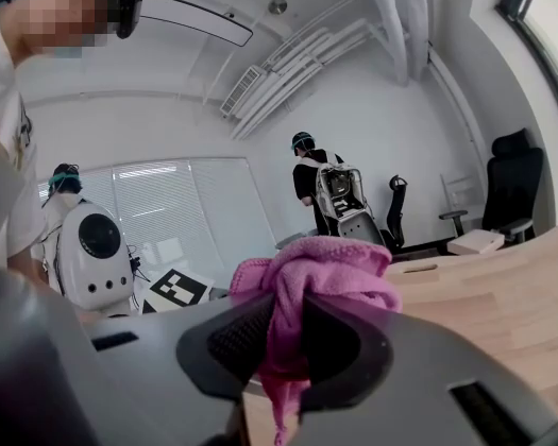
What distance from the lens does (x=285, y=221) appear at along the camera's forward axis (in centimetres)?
288.7

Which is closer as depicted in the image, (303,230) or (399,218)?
(399,218)

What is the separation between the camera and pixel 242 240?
8.212ft

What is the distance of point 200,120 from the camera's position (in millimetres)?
2294

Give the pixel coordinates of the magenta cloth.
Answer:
(310, 268)

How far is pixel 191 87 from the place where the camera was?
6.053 ft

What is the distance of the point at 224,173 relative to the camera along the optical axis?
2.494 m

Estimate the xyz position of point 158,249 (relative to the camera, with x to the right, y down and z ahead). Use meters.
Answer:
(-1.489, 0.340, 1.744)

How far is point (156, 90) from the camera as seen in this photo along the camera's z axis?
1611 mm

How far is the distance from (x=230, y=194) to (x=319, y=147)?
1558 millimetres

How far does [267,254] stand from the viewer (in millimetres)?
2743

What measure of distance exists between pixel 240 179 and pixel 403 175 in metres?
2.406

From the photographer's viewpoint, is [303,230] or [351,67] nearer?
[351,67]

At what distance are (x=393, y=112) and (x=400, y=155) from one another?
0.523m

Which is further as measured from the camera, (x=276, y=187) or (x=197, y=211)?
(x=276, y=187)

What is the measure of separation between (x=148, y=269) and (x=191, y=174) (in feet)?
4.611

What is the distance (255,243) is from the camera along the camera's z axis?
2.632m

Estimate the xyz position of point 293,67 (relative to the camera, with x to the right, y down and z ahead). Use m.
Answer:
(0.160, -1.919, 1.468)
